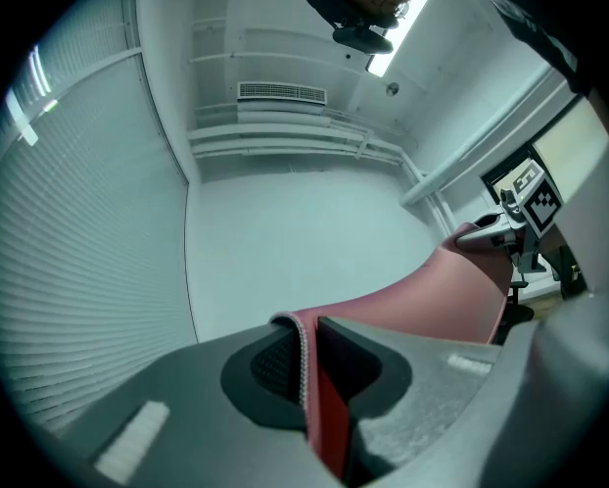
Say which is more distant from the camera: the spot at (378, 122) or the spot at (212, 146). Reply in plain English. I think the spot at (378, 122).
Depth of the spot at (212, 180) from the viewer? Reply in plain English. 1.36 m.
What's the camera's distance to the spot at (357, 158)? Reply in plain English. 1.90 m, roughly.
